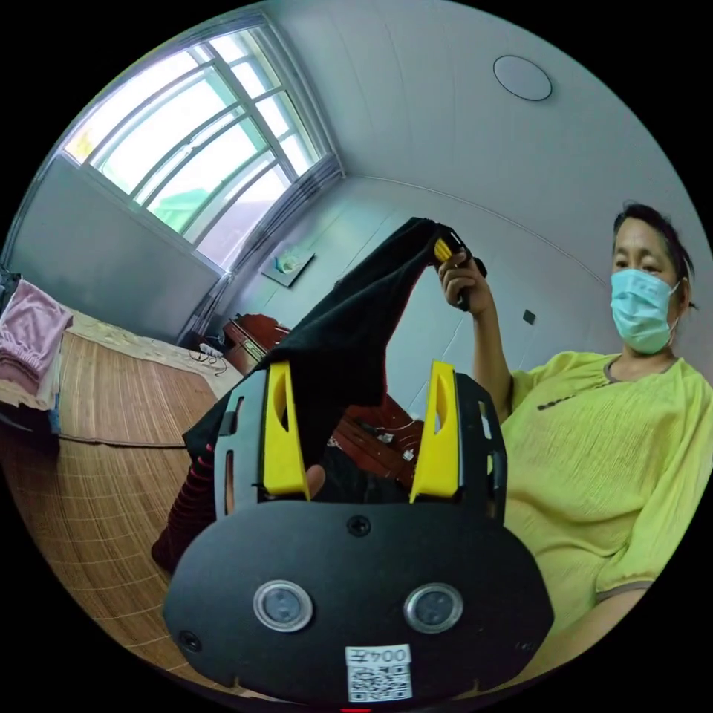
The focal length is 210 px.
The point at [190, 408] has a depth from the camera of 1.00m.
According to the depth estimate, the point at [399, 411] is 1.84m from the camera.
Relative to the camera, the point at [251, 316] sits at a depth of 2.41m.
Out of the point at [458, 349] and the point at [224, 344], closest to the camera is the point at [458, 349].
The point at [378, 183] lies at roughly 2.55m from the camera.
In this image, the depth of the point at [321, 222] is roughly 2.64m.
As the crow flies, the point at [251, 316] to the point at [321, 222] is 1.69m.
